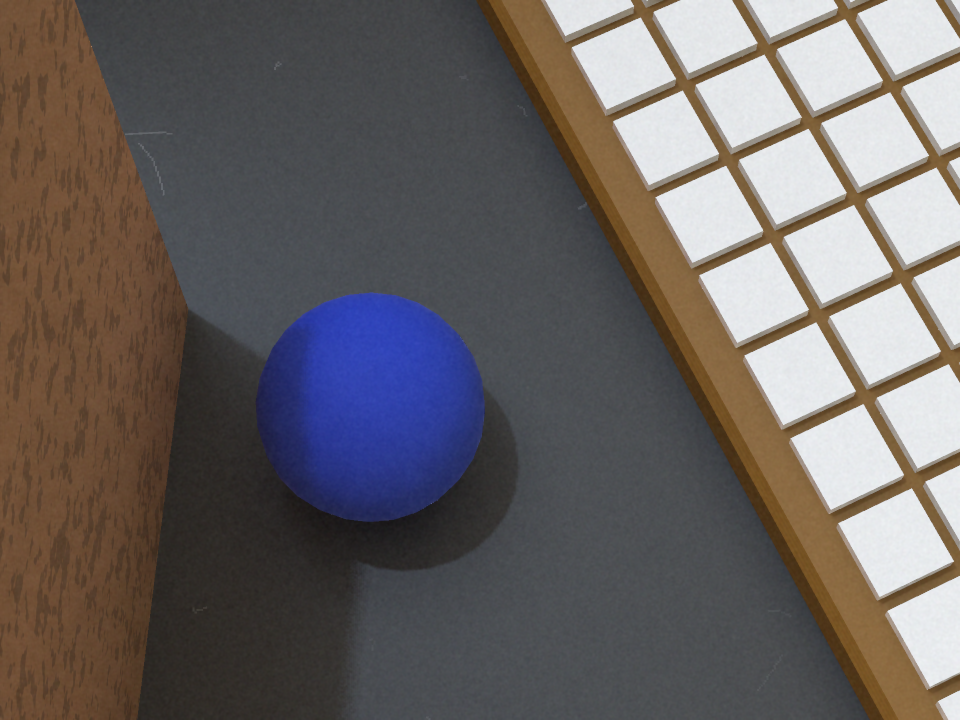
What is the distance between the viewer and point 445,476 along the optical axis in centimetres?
41.4

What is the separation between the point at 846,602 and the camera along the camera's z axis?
1.368 ft

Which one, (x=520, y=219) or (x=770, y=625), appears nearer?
(x=770, y=625)

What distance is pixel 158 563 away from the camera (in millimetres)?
436

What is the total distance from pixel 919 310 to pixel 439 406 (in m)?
0.102

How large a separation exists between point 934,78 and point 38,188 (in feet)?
0.681

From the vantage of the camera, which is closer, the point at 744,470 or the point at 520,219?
the point at 744,470

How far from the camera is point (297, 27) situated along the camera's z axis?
0.478 m

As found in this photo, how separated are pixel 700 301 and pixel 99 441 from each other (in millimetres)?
129

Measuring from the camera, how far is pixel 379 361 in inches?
15.89

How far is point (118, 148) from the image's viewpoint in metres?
0.376

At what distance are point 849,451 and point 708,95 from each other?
8.1 cm

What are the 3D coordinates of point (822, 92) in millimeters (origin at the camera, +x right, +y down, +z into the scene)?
(70, -55, 452)

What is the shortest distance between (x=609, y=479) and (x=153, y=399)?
0.302ft

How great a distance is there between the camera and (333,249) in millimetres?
460

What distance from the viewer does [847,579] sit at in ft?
1.373

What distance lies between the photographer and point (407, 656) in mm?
429

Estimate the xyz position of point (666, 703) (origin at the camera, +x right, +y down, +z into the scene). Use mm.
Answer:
(36, 66, 425)

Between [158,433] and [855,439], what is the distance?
0.135 m

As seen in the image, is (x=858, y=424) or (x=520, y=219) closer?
(x=858, y=424)

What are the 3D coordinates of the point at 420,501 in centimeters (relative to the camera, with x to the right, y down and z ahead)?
(-1.1, 2.7, 41.5)
